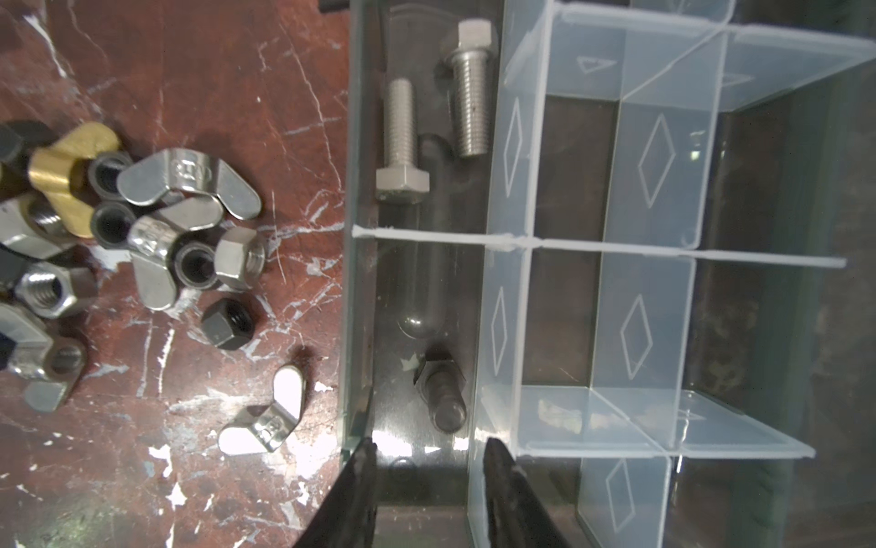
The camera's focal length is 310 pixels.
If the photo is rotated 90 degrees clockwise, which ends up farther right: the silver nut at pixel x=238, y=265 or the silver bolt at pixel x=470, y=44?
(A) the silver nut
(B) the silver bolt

(B) the silver bolt

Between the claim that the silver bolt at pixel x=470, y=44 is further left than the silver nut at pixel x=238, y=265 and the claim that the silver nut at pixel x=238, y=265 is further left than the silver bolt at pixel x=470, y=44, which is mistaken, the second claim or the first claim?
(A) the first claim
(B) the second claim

(A) the first claim

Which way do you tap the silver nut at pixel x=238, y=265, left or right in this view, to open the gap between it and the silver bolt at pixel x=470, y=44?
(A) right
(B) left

(B) left

